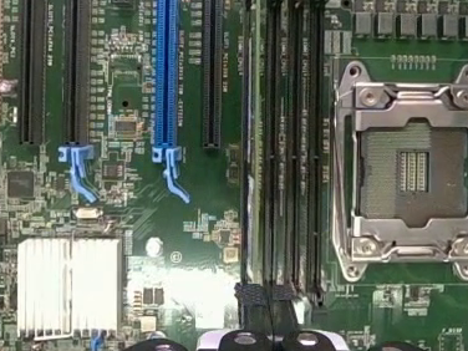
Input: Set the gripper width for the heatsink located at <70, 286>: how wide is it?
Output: 4.6 centimetres
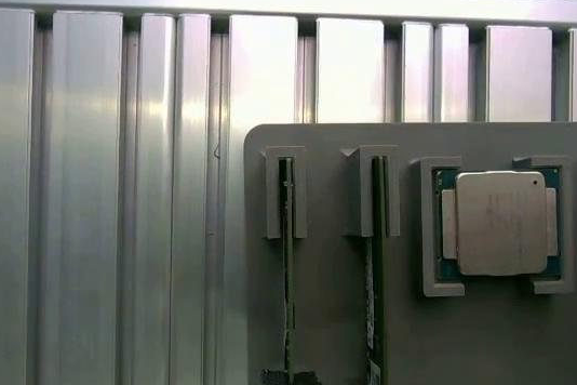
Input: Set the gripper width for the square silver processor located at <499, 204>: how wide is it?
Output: 3.8 centimetres
